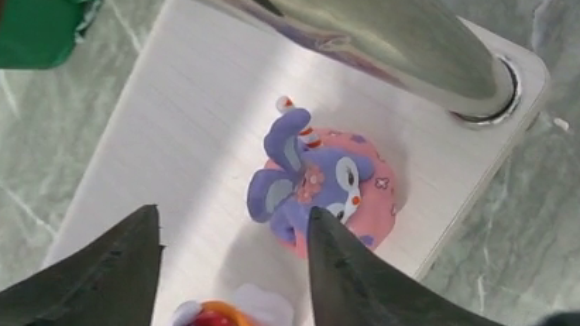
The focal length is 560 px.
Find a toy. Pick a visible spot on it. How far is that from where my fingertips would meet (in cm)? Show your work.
Where the fingertips would meet: pixel (232, 222), depth ~ 14.9 cm
Toy: pixel (330, 170), depth ~ 19.9 cm
Ahead = object depth - fingertip depth = 19.9 - 14.9 = 5.0 cm
Right of the fingertips ~ 3.4 cm
Down from the fingertips ~ -1.3 cm
Distance = sqrt(ahead**2 + right**2 + down**2) = sqrt(5.0**2 + 3.4**2 + (-1.3)**2) = 6.2 cm
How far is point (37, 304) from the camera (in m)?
0.083
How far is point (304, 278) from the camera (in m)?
0.257
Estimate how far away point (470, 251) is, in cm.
27.7
